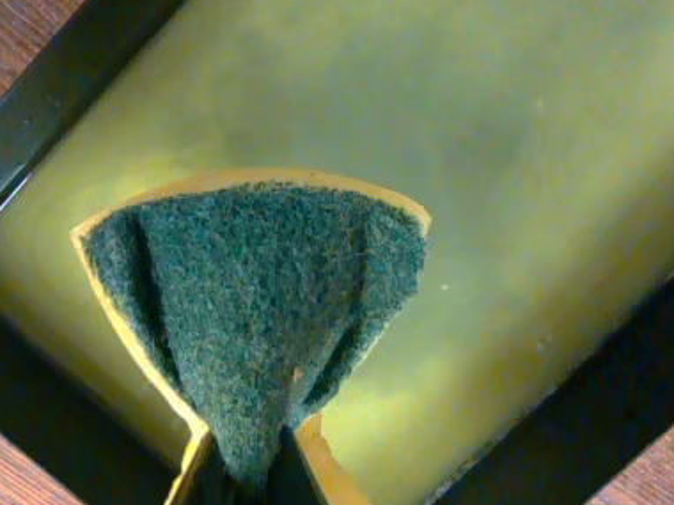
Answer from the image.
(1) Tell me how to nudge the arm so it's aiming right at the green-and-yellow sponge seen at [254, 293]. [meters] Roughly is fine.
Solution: 0.00 meters right / 0.03 meters up
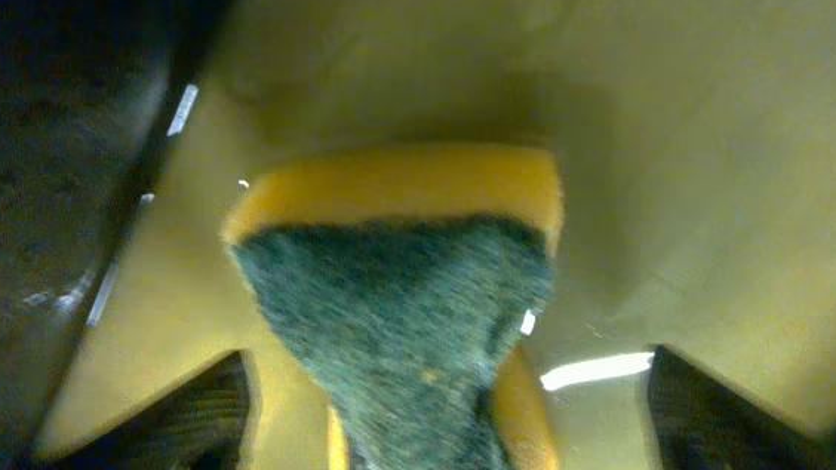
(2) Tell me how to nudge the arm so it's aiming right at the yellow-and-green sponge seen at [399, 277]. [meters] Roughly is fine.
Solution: 0.01 meters left / 0.03 meters up
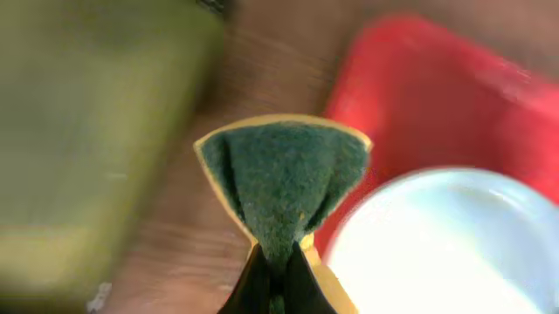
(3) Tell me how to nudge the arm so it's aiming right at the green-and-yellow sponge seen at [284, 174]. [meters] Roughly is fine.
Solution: 0.00 meters right / 0.03 meters up
